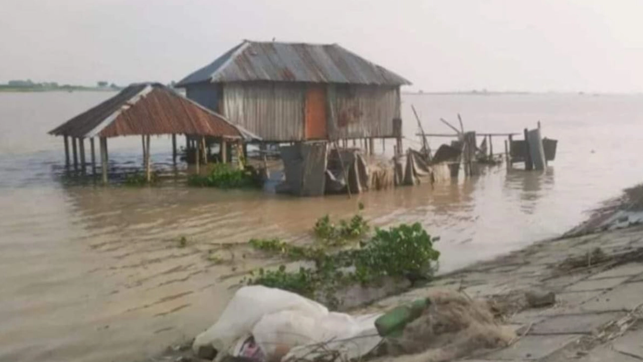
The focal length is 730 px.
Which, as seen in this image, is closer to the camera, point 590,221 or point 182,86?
point 590,221

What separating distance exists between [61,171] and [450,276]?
20570 mm

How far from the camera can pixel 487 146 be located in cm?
3145

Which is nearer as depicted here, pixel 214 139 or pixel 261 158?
pixel 214 139

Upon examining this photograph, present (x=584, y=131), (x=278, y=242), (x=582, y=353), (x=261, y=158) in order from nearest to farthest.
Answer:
(x=582, y=353) → (x=278, y=242) → (x=261, y=158) → (x=584, y=131)

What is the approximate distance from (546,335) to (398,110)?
2479 centimetres

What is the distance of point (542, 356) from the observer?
447 cm

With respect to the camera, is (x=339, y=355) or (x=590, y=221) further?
(x=590, y=221)

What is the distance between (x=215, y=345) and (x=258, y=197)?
1313 centimetres

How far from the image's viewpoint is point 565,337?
485cm

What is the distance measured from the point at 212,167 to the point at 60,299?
48.7 feet

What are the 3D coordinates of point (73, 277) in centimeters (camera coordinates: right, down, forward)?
(-366, 142, 1070)

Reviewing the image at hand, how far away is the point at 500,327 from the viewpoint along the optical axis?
198 inches

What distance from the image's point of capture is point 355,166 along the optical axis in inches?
794

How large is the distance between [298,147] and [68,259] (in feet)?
26.3

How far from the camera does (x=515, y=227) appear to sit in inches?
606

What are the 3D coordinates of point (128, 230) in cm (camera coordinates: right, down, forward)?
(-392, 101, 1478)

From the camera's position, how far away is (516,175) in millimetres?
26141

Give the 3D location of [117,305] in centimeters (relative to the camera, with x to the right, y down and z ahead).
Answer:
(-257, 157, 916)

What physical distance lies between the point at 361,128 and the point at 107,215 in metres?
13.5

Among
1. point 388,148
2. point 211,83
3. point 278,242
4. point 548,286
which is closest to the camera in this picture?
point 548,286

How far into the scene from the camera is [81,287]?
10062mm

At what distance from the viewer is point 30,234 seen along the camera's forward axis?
567 inches
